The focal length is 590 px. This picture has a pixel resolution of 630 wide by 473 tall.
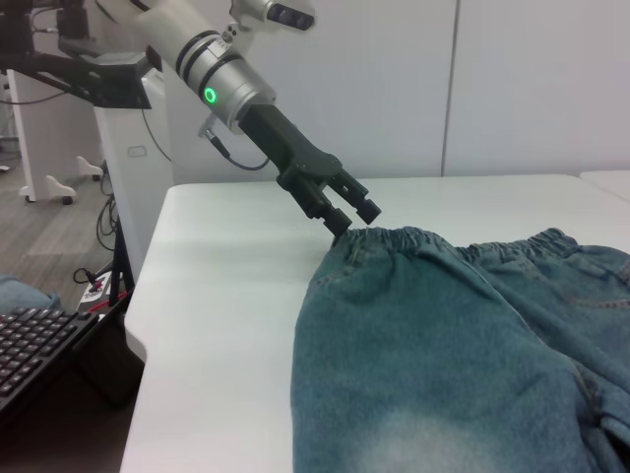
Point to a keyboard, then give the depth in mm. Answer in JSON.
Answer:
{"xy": [39, 345], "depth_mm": 778}

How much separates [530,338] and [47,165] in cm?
302.0

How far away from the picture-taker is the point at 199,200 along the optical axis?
0.762m

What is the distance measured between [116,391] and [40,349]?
0.131 meters

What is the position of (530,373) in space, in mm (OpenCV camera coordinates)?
(131, 86, 379)

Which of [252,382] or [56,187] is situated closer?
[252,382]

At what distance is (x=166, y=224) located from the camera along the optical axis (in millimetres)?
684

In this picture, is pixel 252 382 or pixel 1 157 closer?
pixel 252 382

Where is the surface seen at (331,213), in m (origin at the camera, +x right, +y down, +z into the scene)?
(0.009, -0.023, 0.552)

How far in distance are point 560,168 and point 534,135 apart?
7.0 cm

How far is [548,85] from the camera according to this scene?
0.828m

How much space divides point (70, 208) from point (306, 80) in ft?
7.735

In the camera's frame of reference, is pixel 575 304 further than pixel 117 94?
No

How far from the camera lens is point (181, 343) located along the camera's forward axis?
44.5 cm

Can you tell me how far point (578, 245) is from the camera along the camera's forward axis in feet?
1.890

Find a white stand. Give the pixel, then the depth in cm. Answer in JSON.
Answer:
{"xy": [133, 168], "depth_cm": 160.0}

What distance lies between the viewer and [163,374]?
0.409 m

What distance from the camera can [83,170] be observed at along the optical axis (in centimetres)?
323.0

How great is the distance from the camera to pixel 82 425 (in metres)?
0.668
